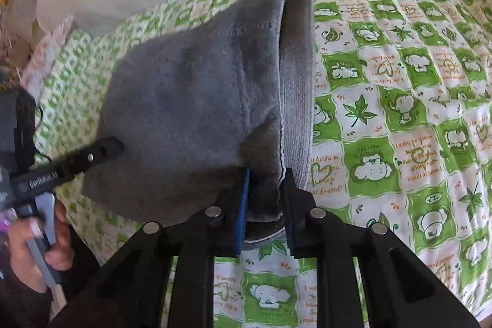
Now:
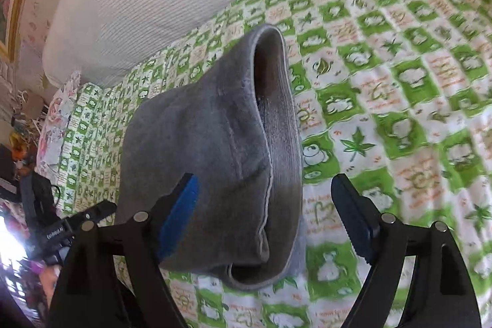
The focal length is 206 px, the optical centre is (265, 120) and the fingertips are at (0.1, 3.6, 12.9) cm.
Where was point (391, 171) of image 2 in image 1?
[391, 142]
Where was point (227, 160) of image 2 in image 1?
[234, 105]
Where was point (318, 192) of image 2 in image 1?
[316, 153]
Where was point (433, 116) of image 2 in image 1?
[434, 100]
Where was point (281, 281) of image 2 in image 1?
[269, 246]
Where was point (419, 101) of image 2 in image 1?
[422, 85]
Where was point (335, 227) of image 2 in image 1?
[332, 191]
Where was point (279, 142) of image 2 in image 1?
[292, 94]
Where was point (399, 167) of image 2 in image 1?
[400, 140]
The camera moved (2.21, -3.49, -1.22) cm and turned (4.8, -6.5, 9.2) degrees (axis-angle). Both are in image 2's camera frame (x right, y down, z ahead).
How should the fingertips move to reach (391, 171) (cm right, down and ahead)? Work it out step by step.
Match in image 1: (391, 142)
Lens distortion: large, but it has little effect on this depth
Without the rotation = (391, 142) rotated by (-4.8, 6.5, -9.2) degrees = (431, 138)
Disparity in x = 431 - 391 = 40 px
Pixels from centre = 431 - 265 = 166 px
Depth = (focal length * move right - pixels from centre * move ahead) / disparity = (206 * 2.21 - 166 * (-1.22)) / 40 = (455.26 - (-202.52)) / 40 = 657.78 / 40 = 16.4 cm
Right of the camera ~ 11.9 cm
Down from the camera ~ 4.8 cm
Offset = (right, down, depth) - fingertips = (11.9, 4.8, 16.4) - (0.1, 3.6, 12.9) = (11.8, 1.2, 3.5) cm
Between the fingers? no
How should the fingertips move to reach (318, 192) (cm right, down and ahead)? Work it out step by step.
Match in image 1: (316, 153)
Lens distortion: small
Without the rotation = (316, 153) rotated by (-4.8, 6.5, -9.2) degrees = (349, 161)
Disparity in x = 349 - 318 = 31 px
Pixels from centre = 349 - 265 = 84 px
Depth = (focal length * move right - pixels from centre * move ahead) / disparity = (206 * 2.21 - 84 * (-1.22)) / 31 = (455.26 - (-102.48)) / 31 = 557.74 / 31 = 18.0 cm
Right of the camera ~ 5.0 cm
Down from the camera ~ 6.7 cm
Offset = (right, down, depth) - fingertips = (5.0, 6.7, 18.0) - (0.1, 3.6, 12.9) = (4.9, 3.1, 5.1) cm
Between the fingers? no
